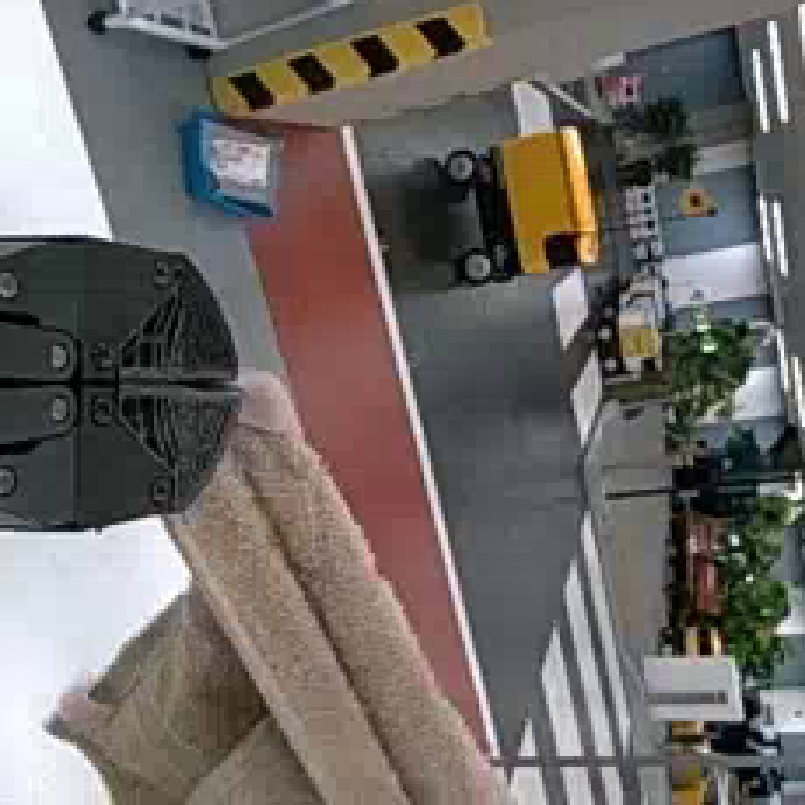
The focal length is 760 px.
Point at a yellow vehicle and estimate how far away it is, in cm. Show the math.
Position in the image: (523, 180)
Edges: (508, 143), (532, 270)
Size in pixels = sqrt((532 - 508)^2 + (270 - 143)^2) = 129 px
Physical size ≈ 67.6 cm
Depth = focal length * physical size / size in pixels = 760 * 67.6 / 129 = 398.3 cm
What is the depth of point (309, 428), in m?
2.389
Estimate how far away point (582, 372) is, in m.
7.559
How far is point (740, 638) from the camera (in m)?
9.991
